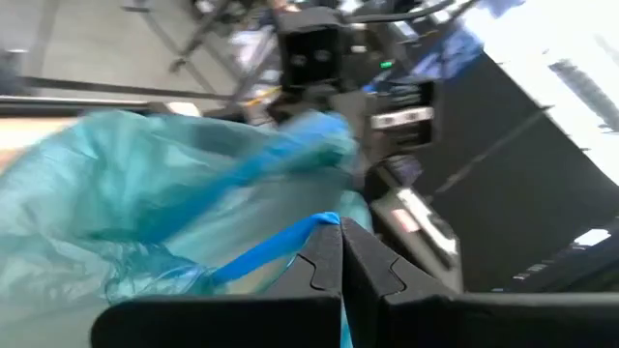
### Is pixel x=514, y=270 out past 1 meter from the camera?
Yes

